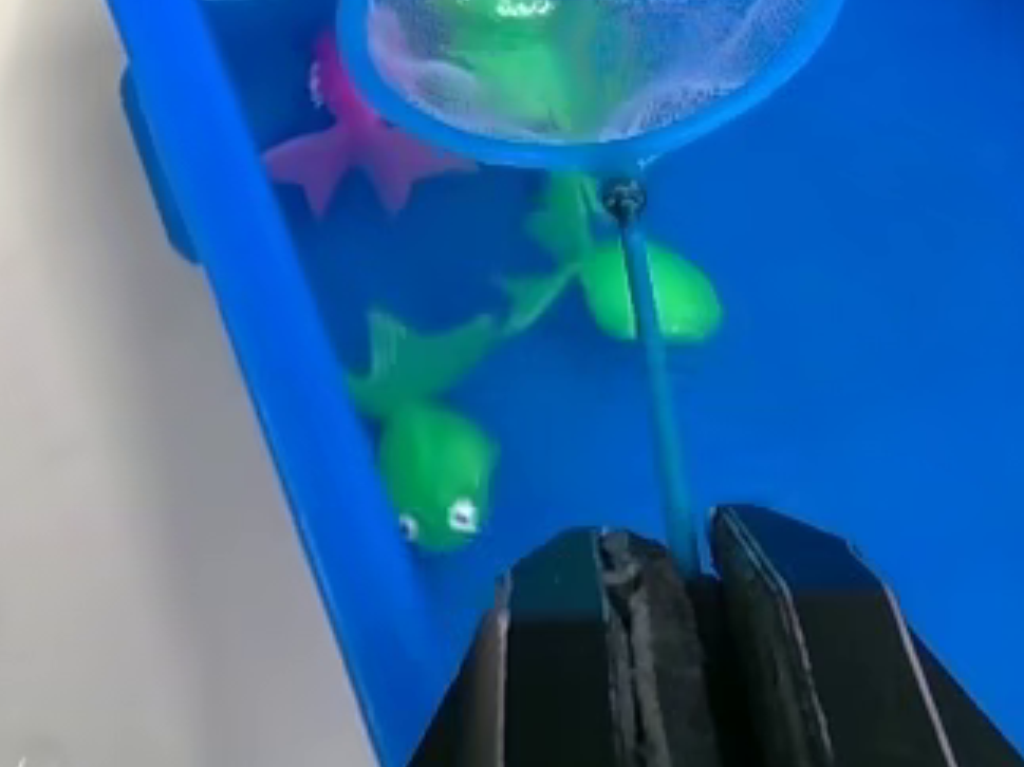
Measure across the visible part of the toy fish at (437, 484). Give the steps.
Actual size ≈ 2.3 cm
Edges: (437, 404), (437, 549)
Size in the image = 549 - 404 = 145 px
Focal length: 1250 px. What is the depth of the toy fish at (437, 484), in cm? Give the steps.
Depth = focal length × actual size / size in the image = 1250 × 2.3 / 145 = 19.8 cm
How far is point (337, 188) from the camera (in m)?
0.208
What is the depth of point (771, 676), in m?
0.068
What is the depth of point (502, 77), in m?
0.170
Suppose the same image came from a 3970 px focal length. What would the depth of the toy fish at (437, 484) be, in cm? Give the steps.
Depth = focal length × actual size / size in the image = 3970 × 2.3 / 145 = 63.0 cm
